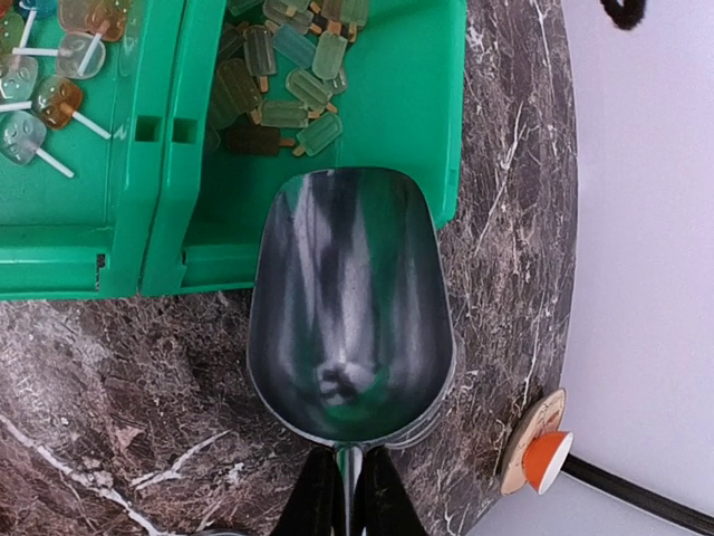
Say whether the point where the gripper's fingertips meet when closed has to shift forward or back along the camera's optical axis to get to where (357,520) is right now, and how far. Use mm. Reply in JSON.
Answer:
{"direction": "back", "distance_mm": 31}

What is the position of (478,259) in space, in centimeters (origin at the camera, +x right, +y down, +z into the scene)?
(11.9, -0.8, 33.3)

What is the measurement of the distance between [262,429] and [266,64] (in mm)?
212

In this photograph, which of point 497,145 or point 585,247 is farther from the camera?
point 585,247

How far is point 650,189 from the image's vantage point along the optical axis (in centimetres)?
40.3

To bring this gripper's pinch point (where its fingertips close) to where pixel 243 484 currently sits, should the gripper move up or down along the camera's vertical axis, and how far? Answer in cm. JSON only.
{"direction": "down", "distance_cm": 9.4}

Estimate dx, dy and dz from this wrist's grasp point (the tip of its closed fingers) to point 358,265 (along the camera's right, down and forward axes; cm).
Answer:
(0.3, -5.3, 1.3)

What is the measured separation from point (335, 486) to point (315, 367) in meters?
0.031

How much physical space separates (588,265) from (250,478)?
557 mm

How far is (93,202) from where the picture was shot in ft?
0.451

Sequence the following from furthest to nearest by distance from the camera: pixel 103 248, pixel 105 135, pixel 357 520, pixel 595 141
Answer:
1. pixel 595 141
2. pixel 105 135
3. pixel 103 248
4. pixel 357 520

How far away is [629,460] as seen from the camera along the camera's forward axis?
1.781 feet

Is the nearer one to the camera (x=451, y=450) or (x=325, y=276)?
(x=325, y=276)

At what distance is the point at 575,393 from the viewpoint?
0.619 meters

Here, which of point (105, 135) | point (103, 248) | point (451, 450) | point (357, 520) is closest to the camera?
point (357, 520)

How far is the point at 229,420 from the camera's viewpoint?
0.688 ft

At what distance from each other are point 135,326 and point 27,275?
7.3 centimetres

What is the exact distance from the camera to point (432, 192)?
162mm

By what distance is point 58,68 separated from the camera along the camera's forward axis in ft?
0.367

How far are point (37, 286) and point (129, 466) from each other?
0.128 m

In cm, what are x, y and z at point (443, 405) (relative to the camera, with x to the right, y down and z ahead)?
(9.5, 13.5, 35.1)

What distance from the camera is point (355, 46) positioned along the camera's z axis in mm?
190

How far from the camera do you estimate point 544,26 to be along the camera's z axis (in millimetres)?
348

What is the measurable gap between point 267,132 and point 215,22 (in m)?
0.093

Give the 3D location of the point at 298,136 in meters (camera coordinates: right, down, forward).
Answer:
(-0.025, -0.068, 0.190)

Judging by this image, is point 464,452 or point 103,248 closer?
point 103,248

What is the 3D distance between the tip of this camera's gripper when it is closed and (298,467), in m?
0.187
